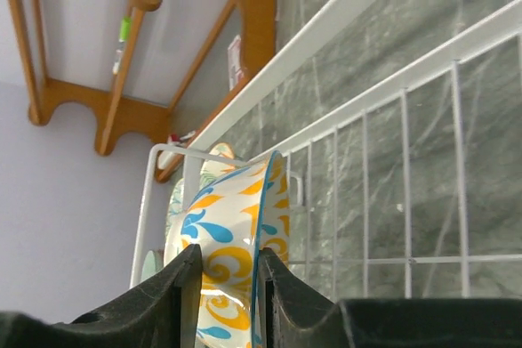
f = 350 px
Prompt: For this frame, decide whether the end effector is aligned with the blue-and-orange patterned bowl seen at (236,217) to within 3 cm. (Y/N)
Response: Y

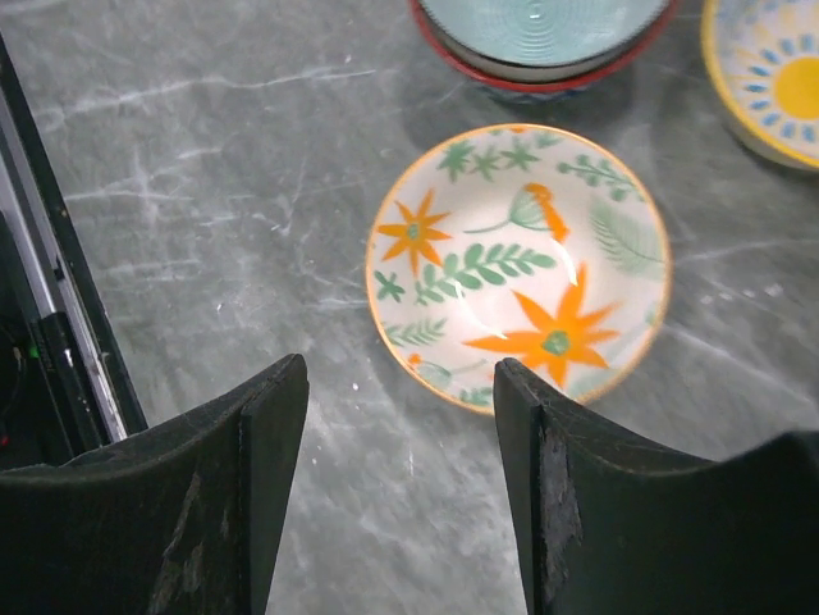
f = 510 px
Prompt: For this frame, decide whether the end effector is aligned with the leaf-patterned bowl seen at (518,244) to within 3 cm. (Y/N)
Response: N

